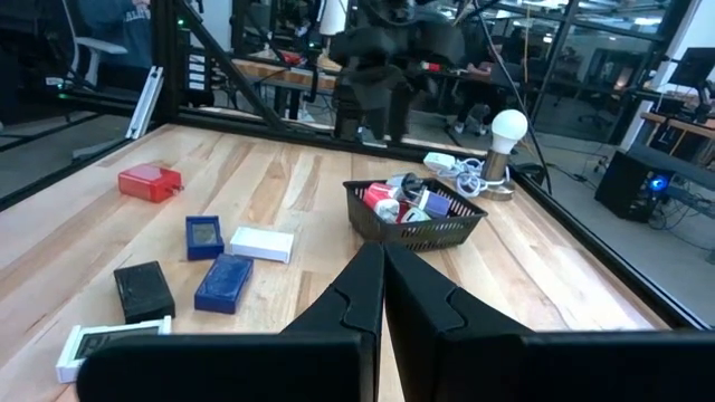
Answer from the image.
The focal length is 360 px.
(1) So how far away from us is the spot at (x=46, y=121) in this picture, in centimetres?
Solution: 293.8cm
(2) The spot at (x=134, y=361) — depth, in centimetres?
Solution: 3.4cm
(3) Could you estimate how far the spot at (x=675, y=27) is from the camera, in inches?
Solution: 146.3in
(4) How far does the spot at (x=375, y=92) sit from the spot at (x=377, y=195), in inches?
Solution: 4.5in
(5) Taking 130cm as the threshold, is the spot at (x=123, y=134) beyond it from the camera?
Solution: no
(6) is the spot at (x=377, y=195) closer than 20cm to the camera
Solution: no
